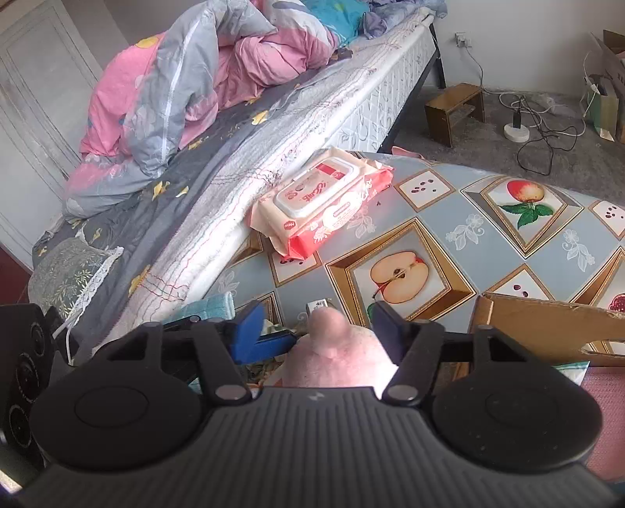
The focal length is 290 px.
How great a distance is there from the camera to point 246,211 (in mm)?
458

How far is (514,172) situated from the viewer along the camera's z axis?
938mm

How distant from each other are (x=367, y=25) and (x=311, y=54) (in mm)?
380

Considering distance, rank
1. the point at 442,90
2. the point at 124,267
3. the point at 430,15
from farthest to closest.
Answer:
the point at 442,90 → the point at 430,15 → the point at 124,267

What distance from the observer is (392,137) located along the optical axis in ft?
3.069

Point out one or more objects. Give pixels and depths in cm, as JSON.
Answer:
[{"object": "fruit-print tablecloth", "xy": [449, 219], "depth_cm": 35.2}]

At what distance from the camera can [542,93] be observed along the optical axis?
112.1 cm

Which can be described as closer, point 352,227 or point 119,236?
point 352,227

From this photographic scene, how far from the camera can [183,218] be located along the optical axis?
20.95 inches

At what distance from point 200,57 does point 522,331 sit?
0.879 meters

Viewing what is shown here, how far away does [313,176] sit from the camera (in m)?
0.422

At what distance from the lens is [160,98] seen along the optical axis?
0.654 m

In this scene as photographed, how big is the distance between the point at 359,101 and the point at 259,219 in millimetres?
429

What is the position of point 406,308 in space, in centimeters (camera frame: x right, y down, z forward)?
(9.6, 7.5, 30.3)

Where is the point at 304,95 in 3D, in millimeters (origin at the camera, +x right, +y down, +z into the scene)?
(-33, -375, 697)

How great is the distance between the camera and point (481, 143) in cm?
108.9

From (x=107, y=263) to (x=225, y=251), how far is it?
0.319m
